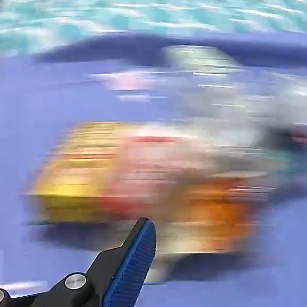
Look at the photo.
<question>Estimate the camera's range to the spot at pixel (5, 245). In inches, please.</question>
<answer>8.4</answer>
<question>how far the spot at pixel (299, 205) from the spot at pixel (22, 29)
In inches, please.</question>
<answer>21.2</answer>
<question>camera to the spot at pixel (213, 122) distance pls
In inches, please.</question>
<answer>8.4</answer>
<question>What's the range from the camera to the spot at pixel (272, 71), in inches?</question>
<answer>16.6</answer>
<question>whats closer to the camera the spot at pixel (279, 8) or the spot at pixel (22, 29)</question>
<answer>spot at pixel (22, 29)</answer>
